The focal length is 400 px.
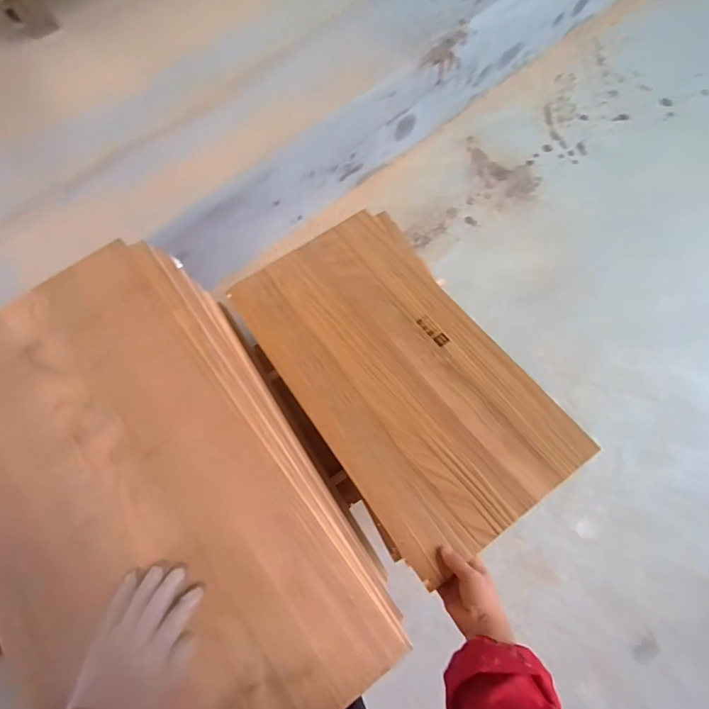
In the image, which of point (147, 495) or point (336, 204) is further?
point (336, 204)

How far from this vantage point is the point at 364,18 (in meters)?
1.21

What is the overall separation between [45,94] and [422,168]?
47.01 inches

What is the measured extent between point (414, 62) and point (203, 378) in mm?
1127

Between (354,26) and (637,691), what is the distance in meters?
1.97

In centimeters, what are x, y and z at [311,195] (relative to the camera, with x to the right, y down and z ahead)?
(-14.0, -51.9, 131.8)

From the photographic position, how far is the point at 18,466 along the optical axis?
50.0cm

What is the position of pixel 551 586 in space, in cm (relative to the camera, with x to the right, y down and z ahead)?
(54.4, 64.3, 108.7)

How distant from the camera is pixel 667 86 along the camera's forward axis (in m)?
1.49

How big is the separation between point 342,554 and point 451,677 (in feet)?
0.61

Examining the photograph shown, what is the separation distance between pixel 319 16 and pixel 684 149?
134.4 cm

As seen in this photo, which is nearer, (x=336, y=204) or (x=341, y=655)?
(x=341, y=655)

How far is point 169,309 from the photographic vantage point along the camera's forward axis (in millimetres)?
561

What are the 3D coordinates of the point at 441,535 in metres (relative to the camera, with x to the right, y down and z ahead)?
(0.130, 0.273, 0.593)

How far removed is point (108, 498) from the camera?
481mm

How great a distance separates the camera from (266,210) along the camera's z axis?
4.030ft

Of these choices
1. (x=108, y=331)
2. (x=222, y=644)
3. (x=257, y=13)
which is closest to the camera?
(x=222, y=644)

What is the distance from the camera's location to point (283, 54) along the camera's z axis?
120.7cm

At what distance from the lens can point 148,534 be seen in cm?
47.1

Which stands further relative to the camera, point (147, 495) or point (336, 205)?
point (336, 205)

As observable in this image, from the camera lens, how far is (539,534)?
1.12 meters

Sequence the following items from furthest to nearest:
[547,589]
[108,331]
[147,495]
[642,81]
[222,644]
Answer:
[642,81]
[547,589]
[108,331]
[147,495]
[222,644]

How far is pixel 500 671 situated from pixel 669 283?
1.58 metres
